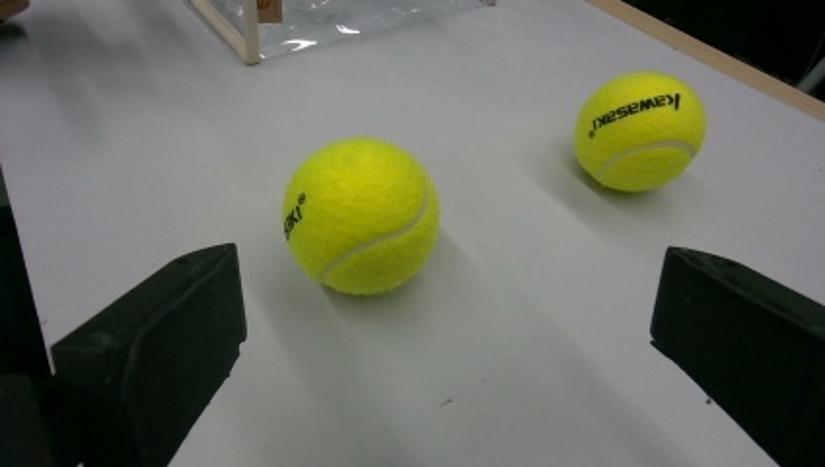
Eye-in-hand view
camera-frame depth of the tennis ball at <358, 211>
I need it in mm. 149
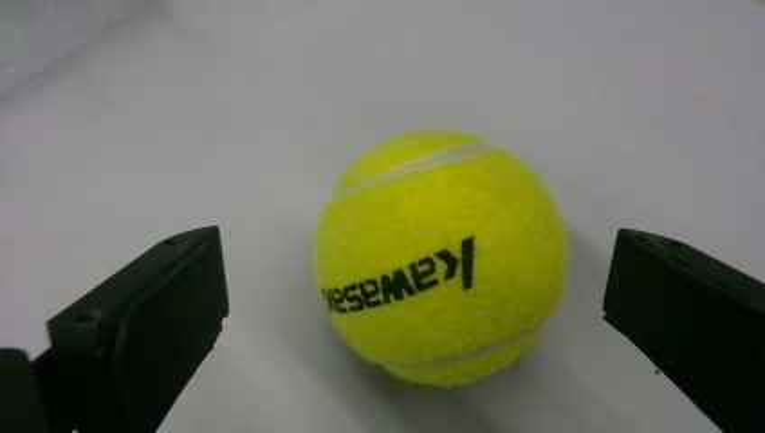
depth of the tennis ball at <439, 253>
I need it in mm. 76
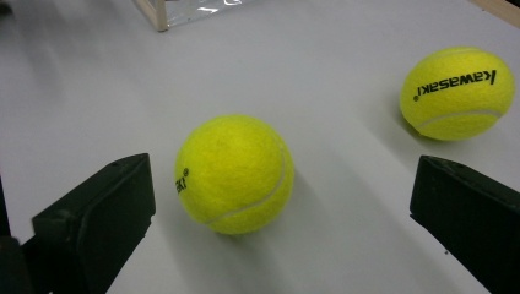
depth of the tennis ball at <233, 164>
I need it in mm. 120
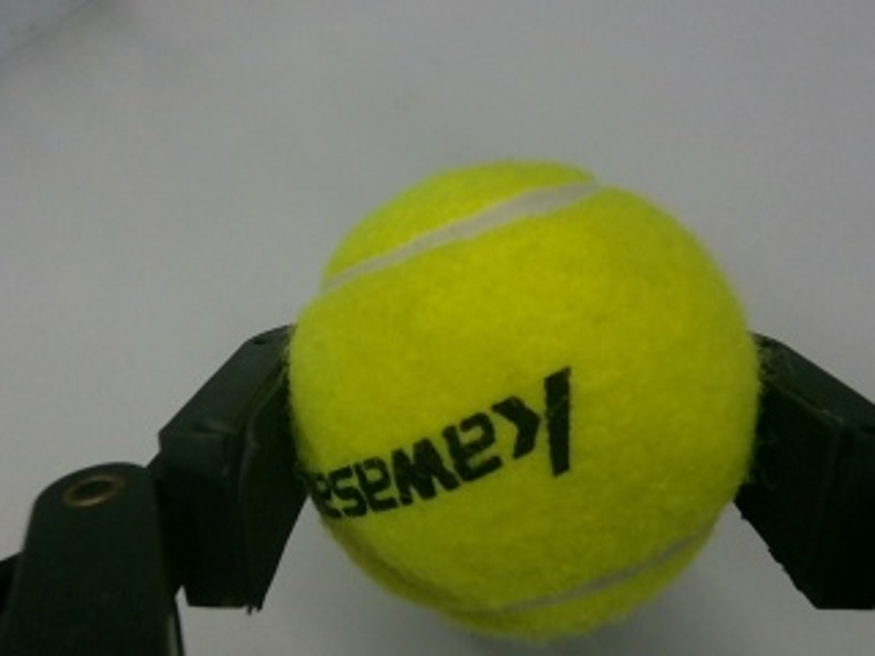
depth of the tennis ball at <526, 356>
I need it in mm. 64
